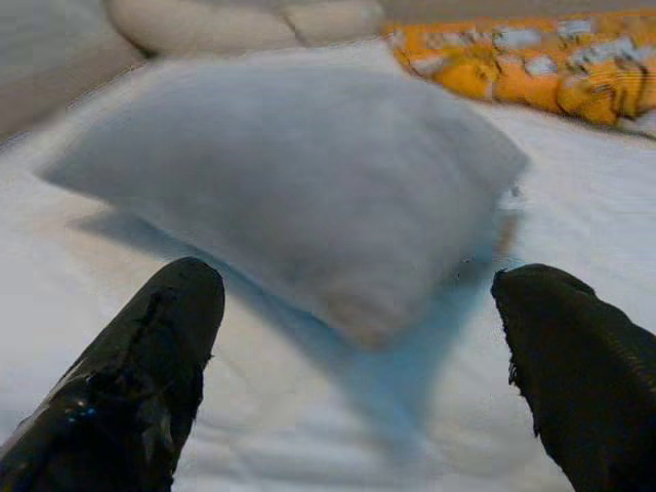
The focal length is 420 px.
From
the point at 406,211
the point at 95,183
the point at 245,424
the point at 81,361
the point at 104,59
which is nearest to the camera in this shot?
the point at 81,361

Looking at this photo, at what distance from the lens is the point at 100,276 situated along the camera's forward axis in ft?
1.22

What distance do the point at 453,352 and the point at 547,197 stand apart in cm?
23.7

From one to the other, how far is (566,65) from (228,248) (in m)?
0.65

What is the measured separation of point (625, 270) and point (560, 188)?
0.13 meters

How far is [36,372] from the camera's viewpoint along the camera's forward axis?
0.30 metres

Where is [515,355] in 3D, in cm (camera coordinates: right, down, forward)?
(4.2, 2.6, 9.3)

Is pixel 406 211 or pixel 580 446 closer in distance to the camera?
pixel 580 446

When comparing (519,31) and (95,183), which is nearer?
(95,183)

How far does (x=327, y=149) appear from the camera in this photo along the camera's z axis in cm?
23.2

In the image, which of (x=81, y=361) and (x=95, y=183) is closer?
(x=81, y=361)

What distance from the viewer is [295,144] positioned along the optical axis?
0.788ft

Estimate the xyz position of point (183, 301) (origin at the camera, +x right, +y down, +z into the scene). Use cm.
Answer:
(-2.8, 1.2, 7.9)

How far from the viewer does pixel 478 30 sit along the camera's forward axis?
1.03 m

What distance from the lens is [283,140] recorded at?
245 millimetres

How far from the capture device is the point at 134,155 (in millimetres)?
324

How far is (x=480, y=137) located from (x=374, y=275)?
0.13m

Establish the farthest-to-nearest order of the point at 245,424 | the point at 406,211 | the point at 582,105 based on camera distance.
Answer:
the point at 582,105 > the point at 245,424 > the point at 406,211

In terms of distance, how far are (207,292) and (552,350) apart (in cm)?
7.2

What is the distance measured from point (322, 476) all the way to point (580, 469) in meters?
0.21

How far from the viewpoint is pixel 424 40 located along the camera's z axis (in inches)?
39.57

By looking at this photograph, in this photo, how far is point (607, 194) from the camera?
41.6 centimetres

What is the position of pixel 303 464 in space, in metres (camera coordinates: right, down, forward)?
(-0.015, 0.134, 0.248)
